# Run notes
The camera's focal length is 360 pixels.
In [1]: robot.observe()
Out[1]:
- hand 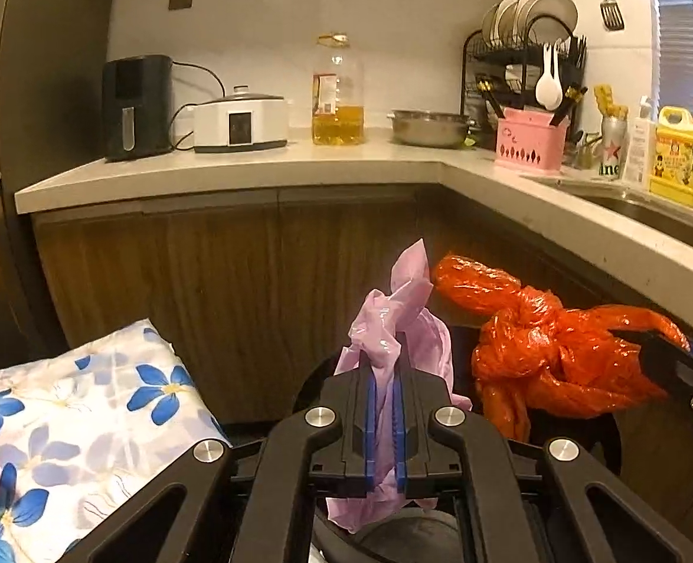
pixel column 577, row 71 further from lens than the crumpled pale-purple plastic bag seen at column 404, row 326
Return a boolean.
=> True
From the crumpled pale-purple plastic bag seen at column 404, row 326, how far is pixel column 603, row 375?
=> Roughly 8.9 centimeters
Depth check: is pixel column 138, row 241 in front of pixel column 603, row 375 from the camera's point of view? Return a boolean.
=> False
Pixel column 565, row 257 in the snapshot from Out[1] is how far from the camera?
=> Roughly 42.6 centimeters
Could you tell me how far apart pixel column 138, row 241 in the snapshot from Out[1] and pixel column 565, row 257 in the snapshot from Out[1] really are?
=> Roughly 78.3 centimeters
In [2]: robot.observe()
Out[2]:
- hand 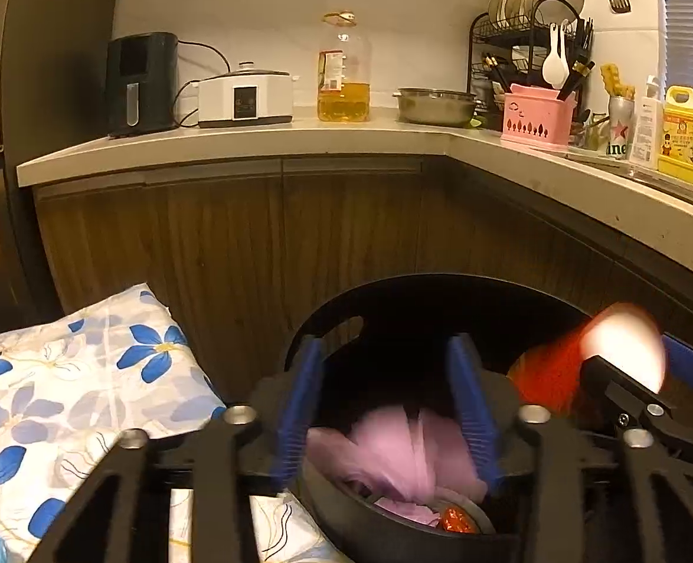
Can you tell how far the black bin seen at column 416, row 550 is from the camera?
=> Roughly 11.9 centimeters
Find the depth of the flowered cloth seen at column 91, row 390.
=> Roughly 26.0 centimeters
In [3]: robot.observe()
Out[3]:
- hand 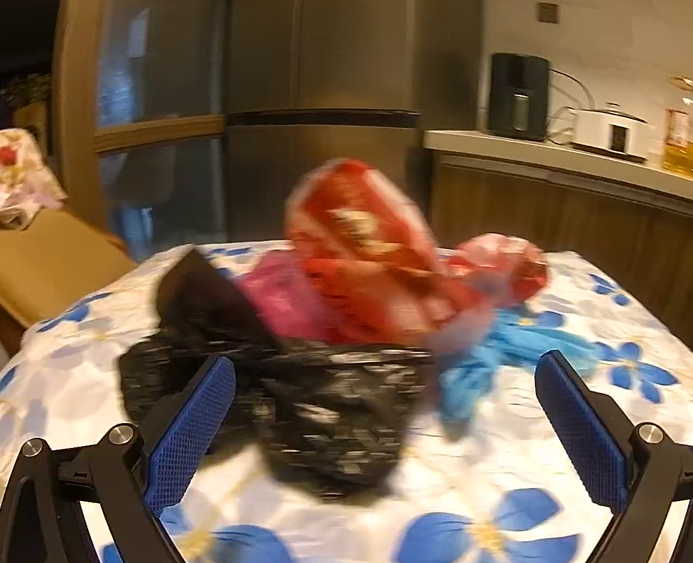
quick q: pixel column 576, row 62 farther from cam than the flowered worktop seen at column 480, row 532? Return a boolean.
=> True
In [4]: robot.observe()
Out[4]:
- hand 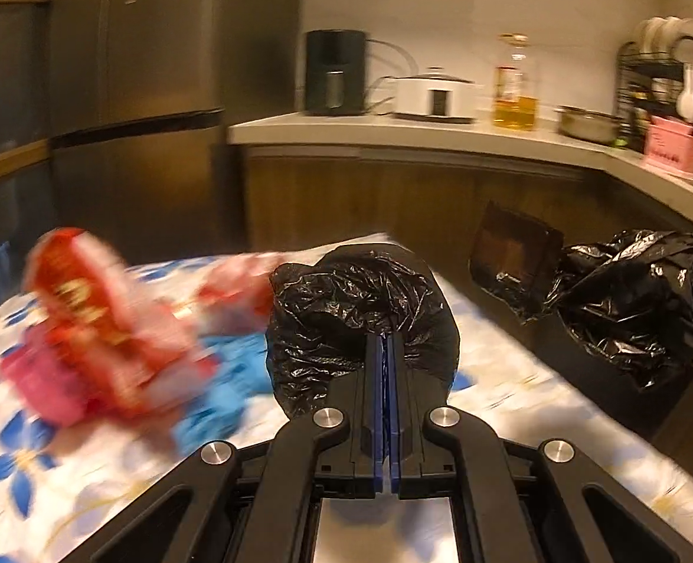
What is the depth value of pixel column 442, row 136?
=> Roughly 78.9 centimeters
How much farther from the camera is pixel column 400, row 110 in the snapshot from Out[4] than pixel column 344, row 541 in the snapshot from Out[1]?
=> 89.9 centimeters
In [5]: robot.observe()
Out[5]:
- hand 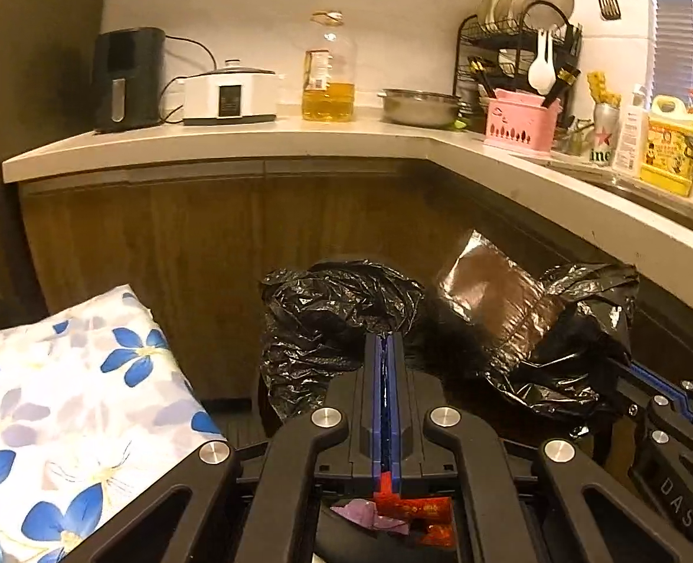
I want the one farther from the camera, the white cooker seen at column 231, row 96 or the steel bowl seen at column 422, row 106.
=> The steel bowl
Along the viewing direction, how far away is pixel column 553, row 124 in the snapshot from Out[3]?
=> Roughly 104.4 centimeters
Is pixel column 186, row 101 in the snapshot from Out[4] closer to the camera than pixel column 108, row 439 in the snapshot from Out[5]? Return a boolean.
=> False
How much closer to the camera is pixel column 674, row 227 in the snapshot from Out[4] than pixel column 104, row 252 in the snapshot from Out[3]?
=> 26.2 centimeters
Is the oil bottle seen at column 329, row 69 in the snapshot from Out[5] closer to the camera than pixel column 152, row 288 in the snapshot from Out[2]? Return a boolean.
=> False
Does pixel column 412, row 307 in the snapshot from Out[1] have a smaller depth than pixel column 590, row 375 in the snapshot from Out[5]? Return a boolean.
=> True
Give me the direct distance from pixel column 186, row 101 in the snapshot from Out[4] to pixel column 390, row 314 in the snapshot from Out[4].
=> Roughly 84.1 centimeters
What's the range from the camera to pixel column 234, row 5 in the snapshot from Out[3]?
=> Roughly 96.6 centimeters
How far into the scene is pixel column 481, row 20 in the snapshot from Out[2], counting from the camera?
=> Roughly 102.7 centimeters
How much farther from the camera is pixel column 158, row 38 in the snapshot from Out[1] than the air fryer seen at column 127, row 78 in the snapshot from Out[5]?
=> 16.0 centimeters
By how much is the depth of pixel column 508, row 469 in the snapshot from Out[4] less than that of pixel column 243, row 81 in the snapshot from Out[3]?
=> 99.6 centimeters
